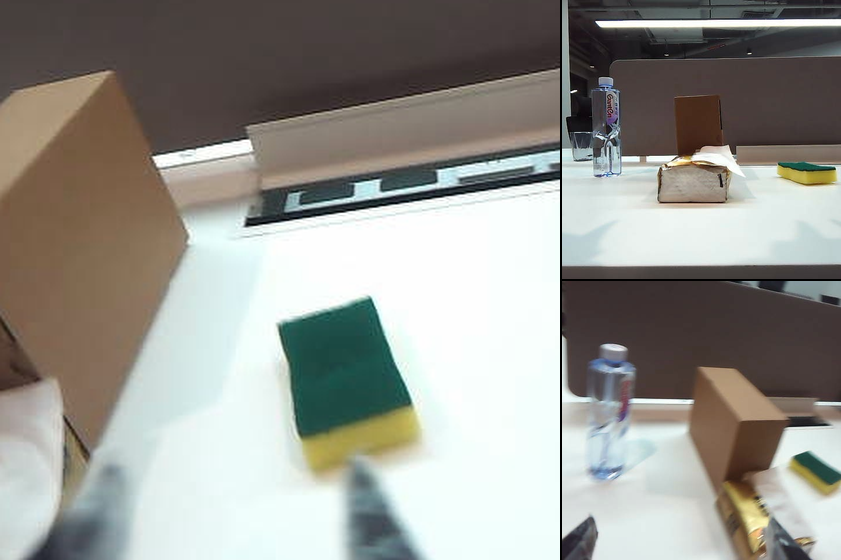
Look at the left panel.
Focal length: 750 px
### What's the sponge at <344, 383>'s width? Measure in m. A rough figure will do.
0.07 meters

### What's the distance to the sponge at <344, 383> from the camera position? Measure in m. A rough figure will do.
0.46 meters

